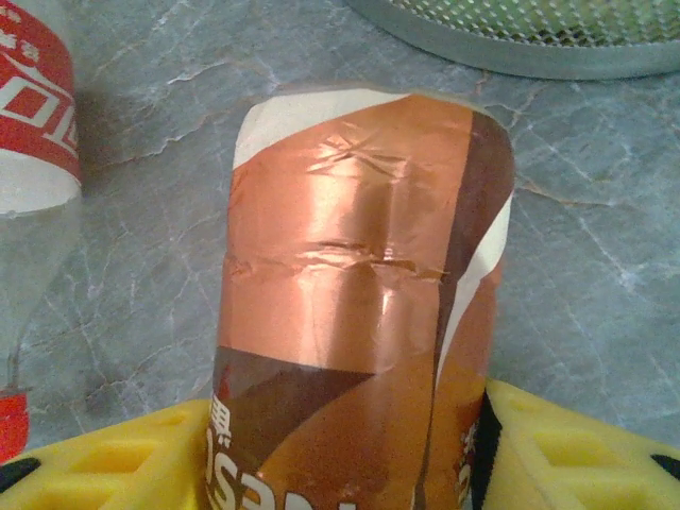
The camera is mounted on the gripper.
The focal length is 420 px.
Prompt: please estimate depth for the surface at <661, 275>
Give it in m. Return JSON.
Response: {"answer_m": 0.104}

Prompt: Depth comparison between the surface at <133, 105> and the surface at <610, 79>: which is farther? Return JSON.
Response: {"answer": "surface at <133, 105>"}

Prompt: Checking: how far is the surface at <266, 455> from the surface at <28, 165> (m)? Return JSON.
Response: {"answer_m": 0.105}

